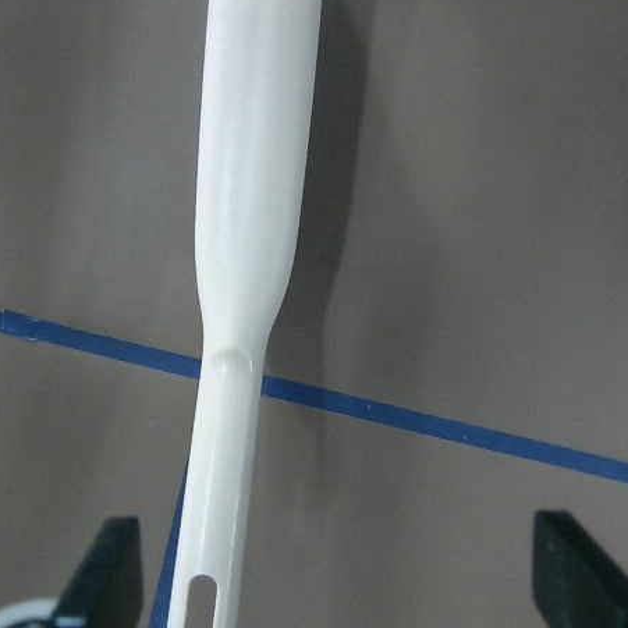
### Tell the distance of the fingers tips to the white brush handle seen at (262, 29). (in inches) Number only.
6.3

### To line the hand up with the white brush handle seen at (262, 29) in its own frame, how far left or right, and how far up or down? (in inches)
0.8 to the left, 5.6 up

